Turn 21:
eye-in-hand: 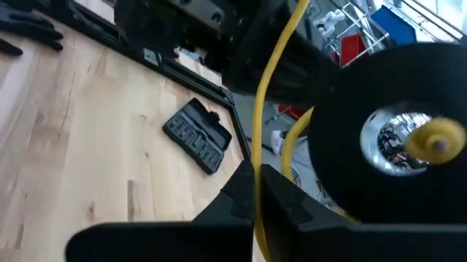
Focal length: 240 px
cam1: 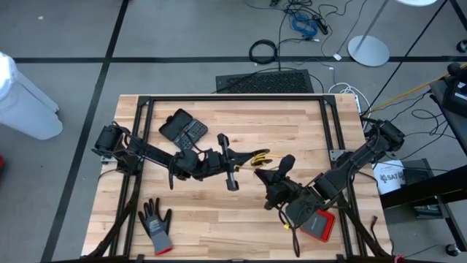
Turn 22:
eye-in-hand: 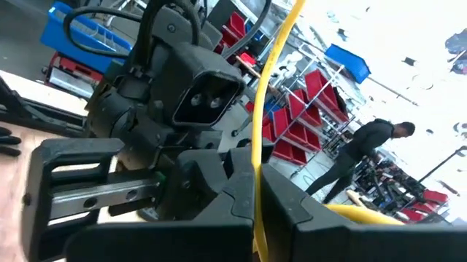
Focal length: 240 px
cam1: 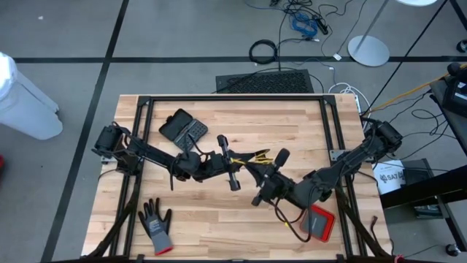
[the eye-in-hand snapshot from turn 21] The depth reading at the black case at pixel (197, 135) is 22.1 in.
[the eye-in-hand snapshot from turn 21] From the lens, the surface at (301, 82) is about 5.1 in away.
